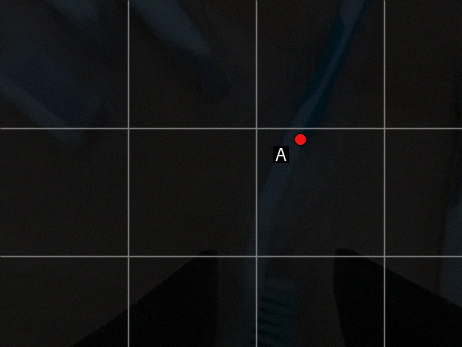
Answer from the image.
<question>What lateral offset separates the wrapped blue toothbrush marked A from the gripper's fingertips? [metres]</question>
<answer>right 0.008 m</answer>
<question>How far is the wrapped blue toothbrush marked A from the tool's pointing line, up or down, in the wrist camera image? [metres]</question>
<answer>up 0.028 m</answer>
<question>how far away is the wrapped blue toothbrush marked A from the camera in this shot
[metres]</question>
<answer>0.120 m</answer>
